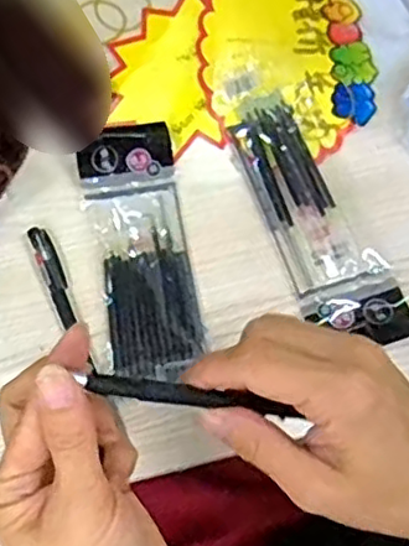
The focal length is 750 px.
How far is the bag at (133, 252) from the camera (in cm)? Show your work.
Opposite edges: (118, 125), (163, 379)
Real span ≈ 16.5 cm
Apparent span = √((163 − 118)² + (379 − 125)²) = 258 px
Depth = focal length × real span / apparent span = 750 × 16.5 / 258 = 48.0 cm
